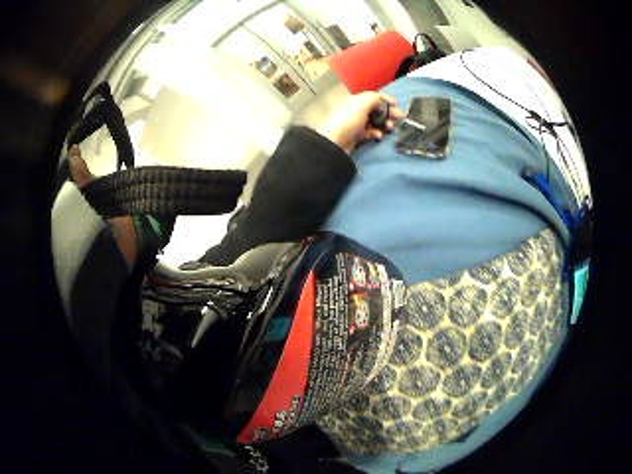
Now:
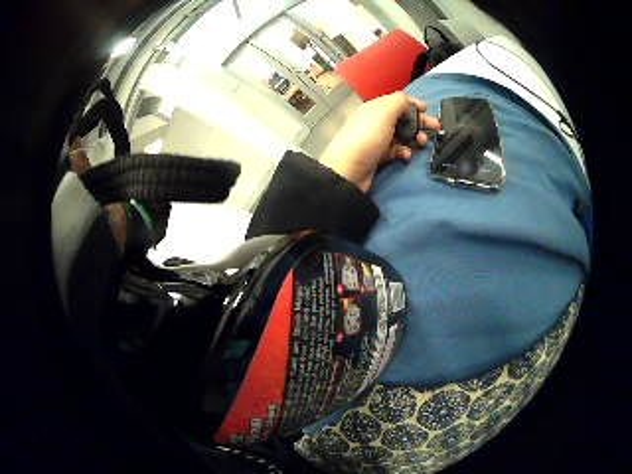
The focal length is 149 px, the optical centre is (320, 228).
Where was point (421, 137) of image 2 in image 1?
[388, 124]
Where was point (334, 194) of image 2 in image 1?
[328, 155]
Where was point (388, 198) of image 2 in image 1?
[364, 164]
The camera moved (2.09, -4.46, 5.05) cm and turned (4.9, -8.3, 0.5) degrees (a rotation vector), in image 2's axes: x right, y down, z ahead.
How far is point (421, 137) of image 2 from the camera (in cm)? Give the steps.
In image 1: (388, 124)
Lens distortion: too large to triangulate
Estimated depth: about 13.7 cm
